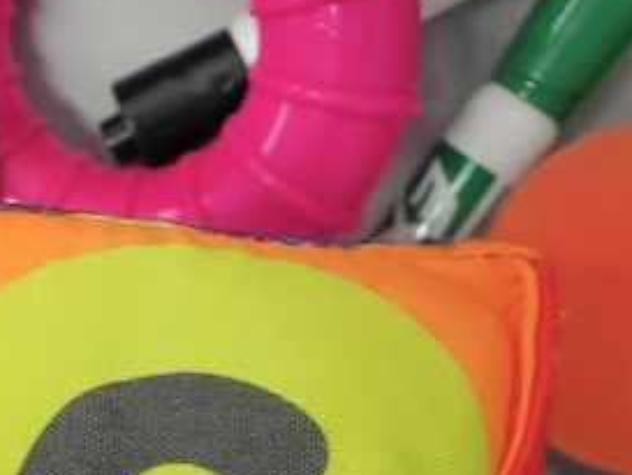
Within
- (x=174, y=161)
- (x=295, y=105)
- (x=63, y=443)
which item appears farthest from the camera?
(x=174, y=161)

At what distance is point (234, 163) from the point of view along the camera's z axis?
0.193 m

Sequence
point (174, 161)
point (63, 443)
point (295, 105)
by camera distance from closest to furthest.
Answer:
point (63, 443), point (295, 105), point (174, 161)

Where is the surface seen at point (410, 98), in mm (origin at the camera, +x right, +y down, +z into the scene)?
(14, -21, 187)

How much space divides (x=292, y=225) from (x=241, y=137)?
0.017m

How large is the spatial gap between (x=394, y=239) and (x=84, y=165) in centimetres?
5.7

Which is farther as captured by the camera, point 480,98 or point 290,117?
point 480,98

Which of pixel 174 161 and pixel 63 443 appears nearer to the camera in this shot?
pixel 63 443

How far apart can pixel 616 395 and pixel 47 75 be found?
0.369 feet

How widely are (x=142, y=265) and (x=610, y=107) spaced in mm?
140

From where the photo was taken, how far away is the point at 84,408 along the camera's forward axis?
102 mm

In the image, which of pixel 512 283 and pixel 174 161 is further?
pixel 174 161

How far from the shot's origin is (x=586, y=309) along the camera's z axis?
186 millimetres

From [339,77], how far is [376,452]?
9.1 cm

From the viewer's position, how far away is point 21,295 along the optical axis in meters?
0.105

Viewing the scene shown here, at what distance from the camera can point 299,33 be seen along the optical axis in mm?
182

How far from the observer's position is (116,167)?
0.215 metres

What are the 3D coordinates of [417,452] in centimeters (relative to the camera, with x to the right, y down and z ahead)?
(0.9, 1.9, 10.3)

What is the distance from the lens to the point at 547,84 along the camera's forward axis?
21.0 centimetres

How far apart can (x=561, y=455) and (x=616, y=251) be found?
0.205ft

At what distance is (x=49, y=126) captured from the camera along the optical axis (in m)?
0.216

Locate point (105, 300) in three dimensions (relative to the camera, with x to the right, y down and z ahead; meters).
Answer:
(-0.019, 0.006, 0.105)

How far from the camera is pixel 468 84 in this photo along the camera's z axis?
0.728 feet
